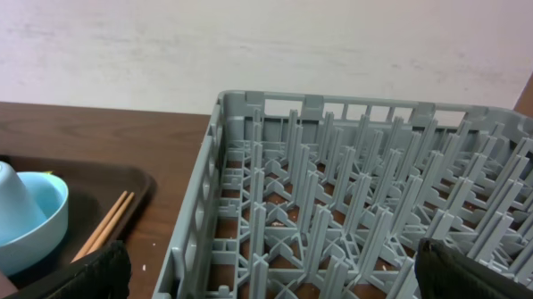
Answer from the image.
1. Does hugging the left side of the frame give less or more clearance from the bowl at pixel (21,253) than hugging the right side?
Less
2. If you guide a person sharing the camera's view toward the bowl at pixel (21,253) by clock directions, with 12 straight ahead, is it closer to 3 o'clock or 9 o'clock?
9 o'clock
